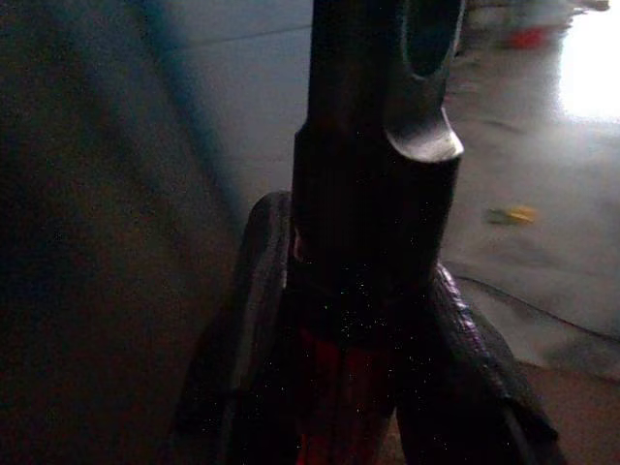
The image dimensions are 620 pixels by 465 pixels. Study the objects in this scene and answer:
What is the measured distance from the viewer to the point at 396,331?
0.067 m

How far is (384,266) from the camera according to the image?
2.39 inches

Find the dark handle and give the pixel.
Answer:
(374, 175)

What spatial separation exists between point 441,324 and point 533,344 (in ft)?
3.152

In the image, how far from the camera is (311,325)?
0.221ft

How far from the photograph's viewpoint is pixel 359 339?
0.219 feet

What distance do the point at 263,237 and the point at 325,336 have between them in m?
0.023

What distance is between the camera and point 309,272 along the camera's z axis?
0.212ft

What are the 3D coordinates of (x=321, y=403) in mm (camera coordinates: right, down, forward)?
(1, 33, 75)

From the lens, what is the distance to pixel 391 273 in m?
0.061

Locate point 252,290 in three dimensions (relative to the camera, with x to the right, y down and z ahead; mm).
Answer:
(-10, 10, 65)

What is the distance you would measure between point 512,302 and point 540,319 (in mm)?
70

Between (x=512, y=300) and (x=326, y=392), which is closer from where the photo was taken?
(x=326, y=392)

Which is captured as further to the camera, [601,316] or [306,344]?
[601,316]

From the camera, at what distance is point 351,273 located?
0.202 feet

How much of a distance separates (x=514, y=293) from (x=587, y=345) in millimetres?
188

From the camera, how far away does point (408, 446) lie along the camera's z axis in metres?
0.069

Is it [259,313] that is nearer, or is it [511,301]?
[259,313]
